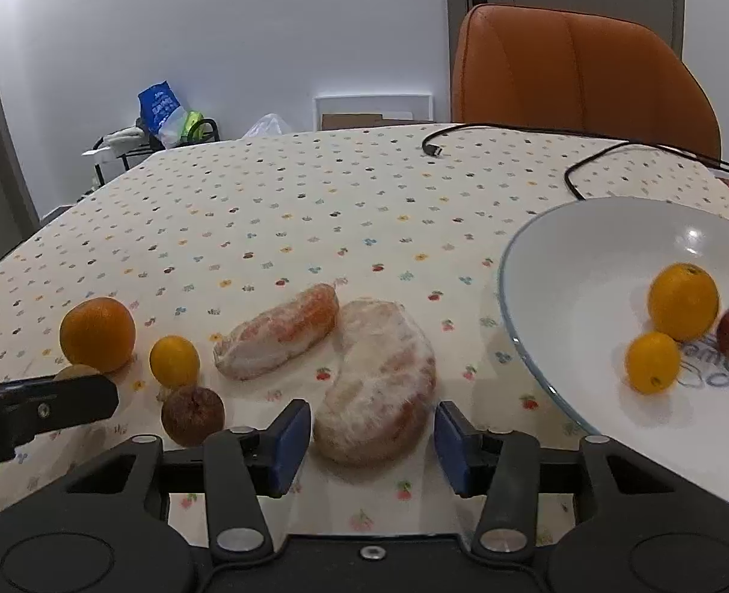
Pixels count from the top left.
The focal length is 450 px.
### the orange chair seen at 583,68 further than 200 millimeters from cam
yes

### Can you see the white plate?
yes

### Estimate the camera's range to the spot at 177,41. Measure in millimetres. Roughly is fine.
about 1612 millimeters

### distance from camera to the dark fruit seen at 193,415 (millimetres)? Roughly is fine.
about 158 millimeters

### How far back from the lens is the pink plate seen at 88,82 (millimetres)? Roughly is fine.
not in the image

